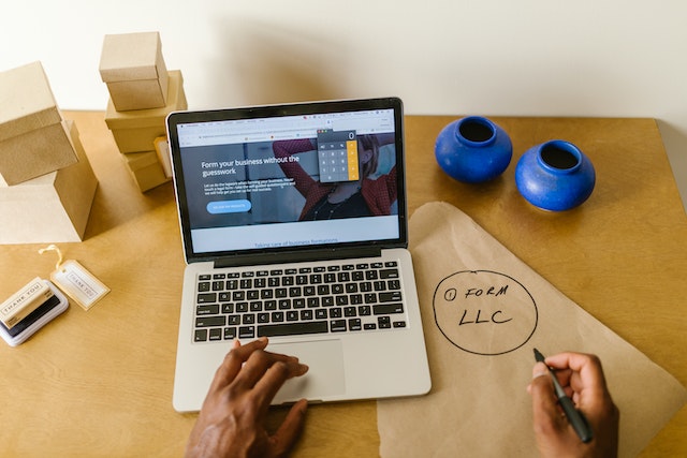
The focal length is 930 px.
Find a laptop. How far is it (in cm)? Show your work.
Position in the image: (297, 248)
Opposite edges: (263, 106), (336, 400)
Apparent span = sqrt((336 - 263)^2 + (400 - 106)^2) = 303 px
Physical span: about 39.7 cm
Distance = focal length * physical span / apparent span = 930 * 39.7 / 303 = 121.9 cm
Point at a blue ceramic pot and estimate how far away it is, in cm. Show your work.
Position in the image: (555, 176)
Opposite edges: (515, 172), (595, 179)
Apparent span = sqrt((595 - 515)^2 + (179 - 172)^2) = 80 px
Physical span: about 11.0 cm
Distance = focal length * physical span / apparent span = 930 * 11.0 / 80 = 127.9 cm
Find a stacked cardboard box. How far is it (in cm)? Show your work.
Position in the image: (140, 101)
Opposite edges: (133, 33), (148, 189)
Apparent span = sqrt((148 - 133)^2 + (189 - 33)^2) = 157 px
Physical span: about 21.5 cm
Distance = focal length * physical span / apparent span = 930 * 21.5 / 157 = 127.4 cm
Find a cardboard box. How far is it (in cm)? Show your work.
Position in the image: (145, 120)
Opposite edges: (115, 142), (183, 90)
Apparent span = sqrt((183 - 115)^2 + (142 - 90)^2) = 86 px
Physical span: about 11.8 cm
Distance = focal length * physical span / apparent span = 930 * 11.8 / 86 = 127.6 cm
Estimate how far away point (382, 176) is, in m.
1.232
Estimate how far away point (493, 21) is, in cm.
132.0
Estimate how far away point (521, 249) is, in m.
1.285
